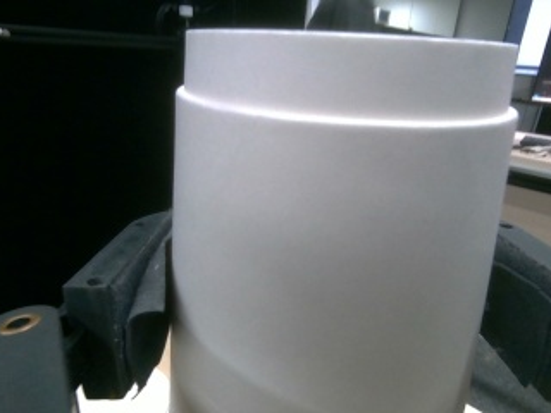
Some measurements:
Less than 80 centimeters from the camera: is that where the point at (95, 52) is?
no
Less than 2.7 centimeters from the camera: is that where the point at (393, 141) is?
no
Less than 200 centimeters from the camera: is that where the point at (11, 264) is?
yes
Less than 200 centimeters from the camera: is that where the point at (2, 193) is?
yes
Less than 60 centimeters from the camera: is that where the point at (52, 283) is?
no
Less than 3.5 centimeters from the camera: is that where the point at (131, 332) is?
no
